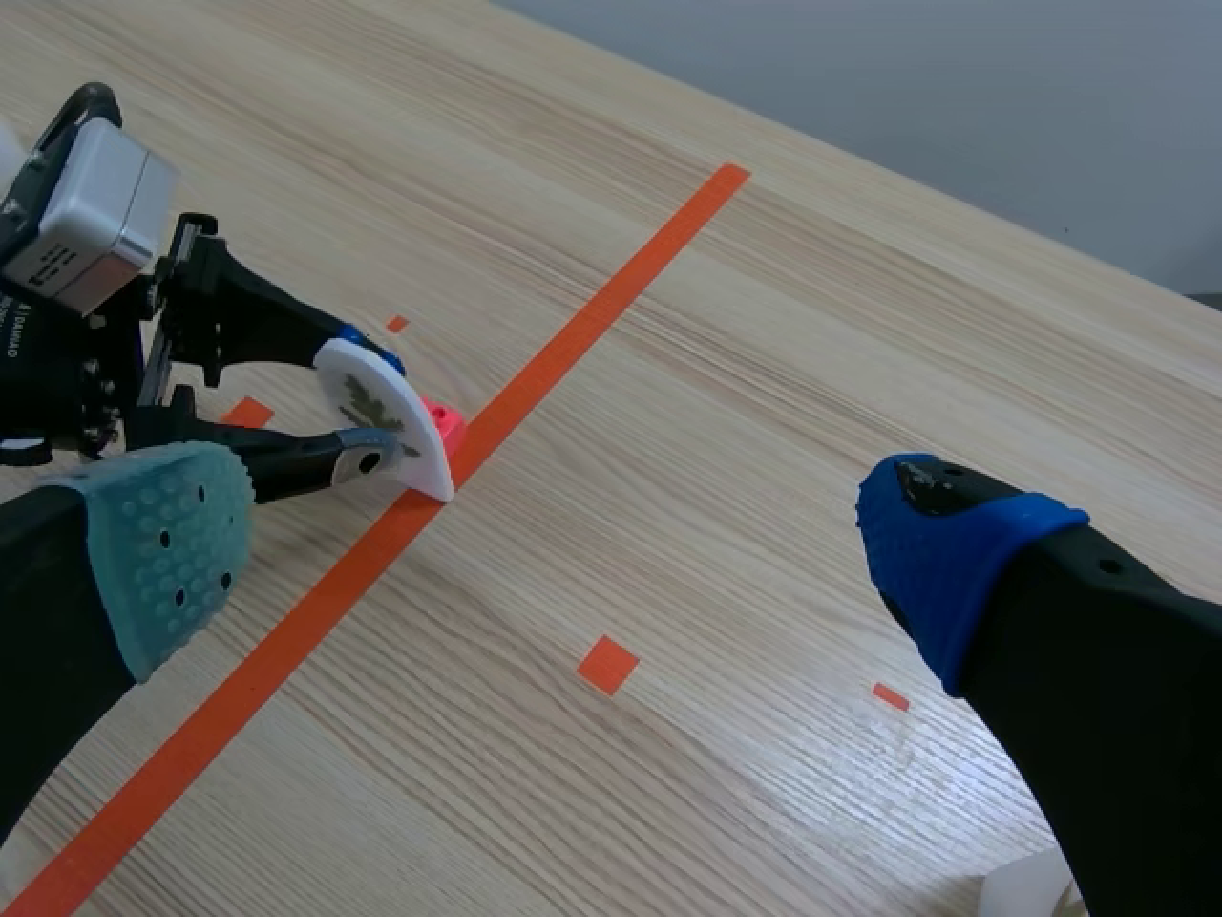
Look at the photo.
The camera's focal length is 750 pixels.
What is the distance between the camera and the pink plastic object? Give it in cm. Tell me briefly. About 35.6 cm from the camera.
